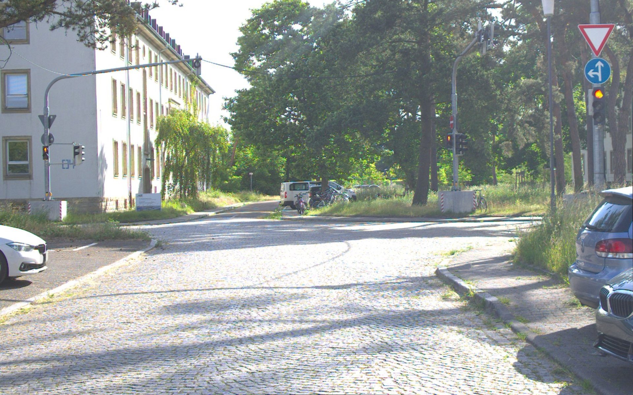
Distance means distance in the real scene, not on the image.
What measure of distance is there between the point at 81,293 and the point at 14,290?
1033 mm

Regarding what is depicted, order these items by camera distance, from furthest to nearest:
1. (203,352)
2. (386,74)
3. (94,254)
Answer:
(386,74), (94,254), (203,352)

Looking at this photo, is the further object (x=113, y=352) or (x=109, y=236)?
(x=109, y=236)

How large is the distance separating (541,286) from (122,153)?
161 ft

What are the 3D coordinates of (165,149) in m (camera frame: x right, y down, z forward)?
(-10.50, -3.05, 79.42)

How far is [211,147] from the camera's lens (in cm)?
7715

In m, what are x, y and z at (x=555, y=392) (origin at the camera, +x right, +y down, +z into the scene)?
(1.85, 1.52, 8.66)

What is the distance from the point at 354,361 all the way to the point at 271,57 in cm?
6083

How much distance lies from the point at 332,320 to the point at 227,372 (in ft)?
11.8

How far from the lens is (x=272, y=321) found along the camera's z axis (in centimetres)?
1286

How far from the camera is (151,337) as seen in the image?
38.0ft

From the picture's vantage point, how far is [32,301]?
16.4 meters

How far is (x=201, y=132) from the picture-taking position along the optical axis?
78.0 meters

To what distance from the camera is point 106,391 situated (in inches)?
339

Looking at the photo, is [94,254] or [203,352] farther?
[94,254]

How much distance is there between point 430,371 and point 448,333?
244cm

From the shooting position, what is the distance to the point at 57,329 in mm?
12714

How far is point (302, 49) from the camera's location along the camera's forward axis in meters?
66.6

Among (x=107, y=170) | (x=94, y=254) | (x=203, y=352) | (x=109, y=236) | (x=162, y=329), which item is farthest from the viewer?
(x=107, y=170)

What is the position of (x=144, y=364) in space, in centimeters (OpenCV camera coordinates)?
(-146, 147, 975)

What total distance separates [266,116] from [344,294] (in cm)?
5249

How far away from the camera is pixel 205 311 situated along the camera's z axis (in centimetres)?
1400

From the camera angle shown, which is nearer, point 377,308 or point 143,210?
point 377,308
